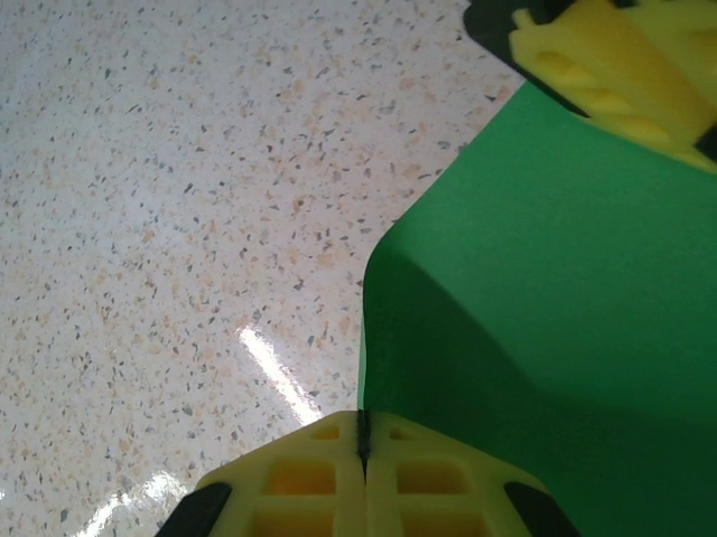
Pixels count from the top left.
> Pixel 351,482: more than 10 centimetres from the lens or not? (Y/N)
N
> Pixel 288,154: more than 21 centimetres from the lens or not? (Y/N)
N
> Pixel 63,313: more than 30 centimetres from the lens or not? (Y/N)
N
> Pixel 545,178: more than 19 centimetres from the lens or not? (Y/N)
N
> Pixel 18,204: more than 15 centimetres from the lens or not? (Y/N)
Y
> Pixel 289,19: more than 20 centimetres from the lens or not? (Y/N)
N
